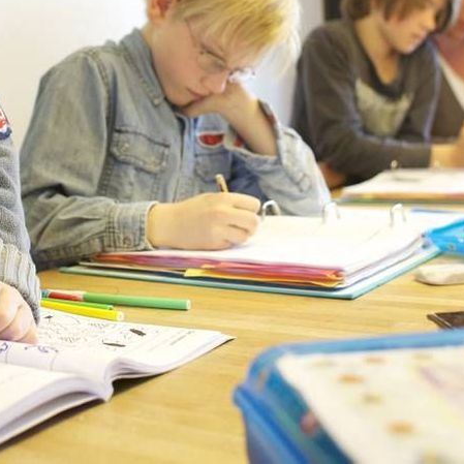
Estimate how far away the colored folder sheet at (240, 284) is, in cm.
86.1
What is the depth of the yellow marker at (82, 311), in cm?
74.4
